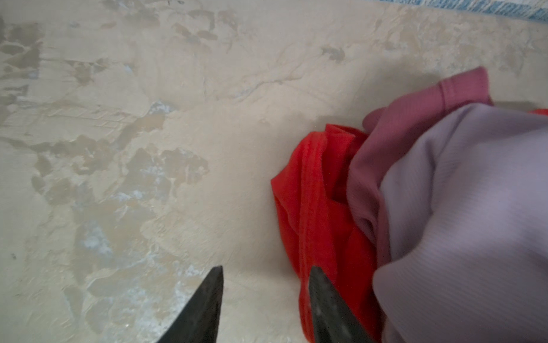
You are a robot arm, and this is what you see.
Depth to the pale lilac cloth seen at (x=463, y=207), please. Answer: 82 millimetres
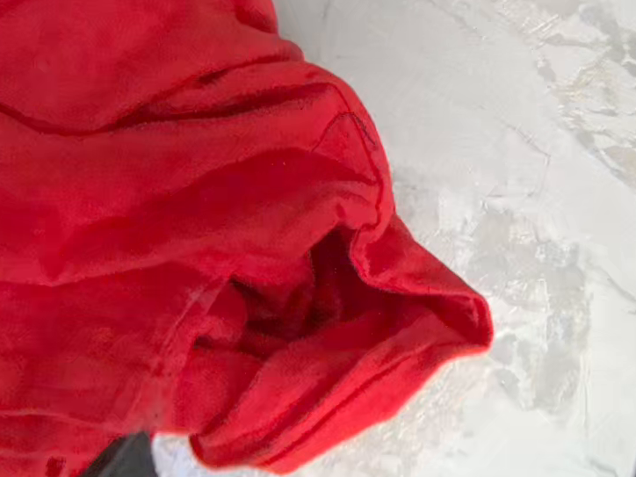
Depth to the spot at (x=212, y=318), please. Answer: 190 millimetres
